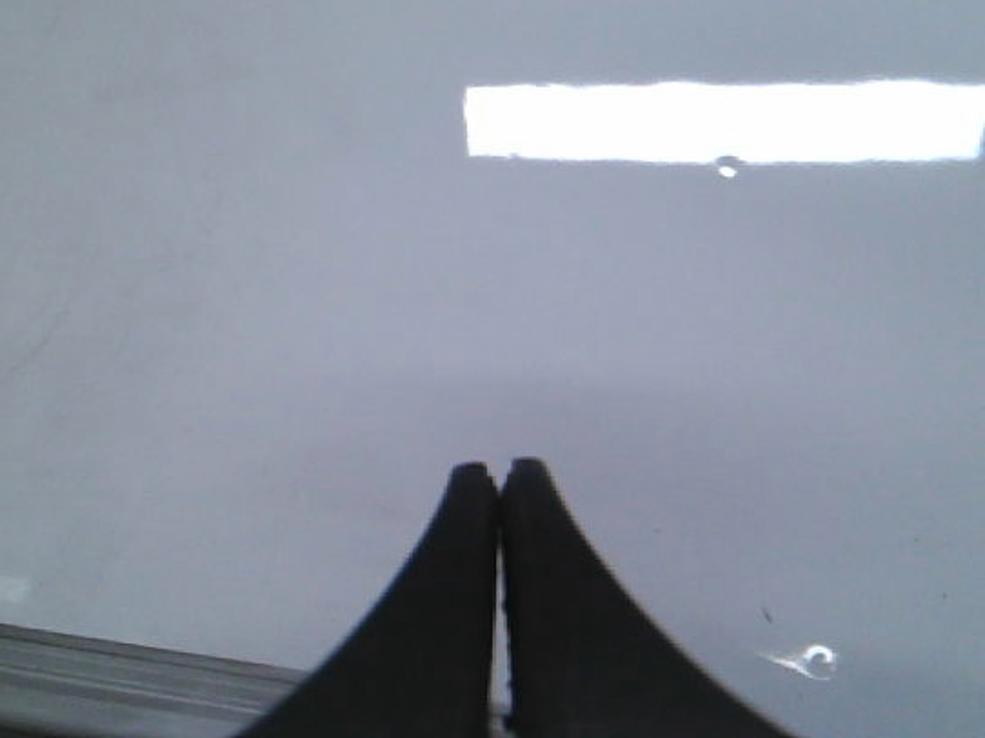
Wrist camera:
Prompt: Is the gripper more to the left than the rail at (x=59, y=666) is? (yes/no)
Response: no

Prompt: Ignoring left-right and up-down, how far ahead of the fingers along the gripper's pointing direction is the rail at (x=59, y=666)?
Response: Approx. 57 mm.

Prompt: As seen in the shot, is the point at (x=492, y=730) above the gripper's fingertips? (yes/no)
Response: No.

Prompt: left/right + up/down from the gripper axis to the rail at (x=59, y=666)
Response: 96 mm to the left / 76 mm down.

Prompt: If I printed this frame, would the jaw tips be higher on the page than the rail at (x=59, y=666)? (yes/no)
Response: Yes.

